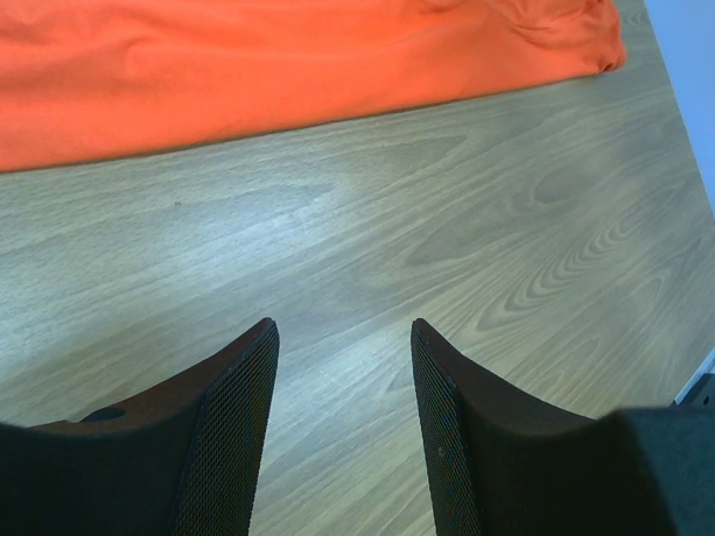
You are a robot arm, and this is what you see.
Q: Please determine how far apart the shirt at pixel (x=277, y=57) and the surface at (x=537, y=75) are.
A. 264 millimeters B. 375 millimeters C. 186 millimeters D. 131 millimeters
A: A. 264 millimeters
Q: What's the distance to the surface at (x=295, y=121) from the camera position?
A. 271 millimeters B. 190 millimeters C. 134 millimeters D. 386 millimeters
A: A. 271 millimeters
Q: what depth is the surface at (x=708, y=373) at
A. 764 millimeters B. 526 millimeters
A: B. 526 millimeters
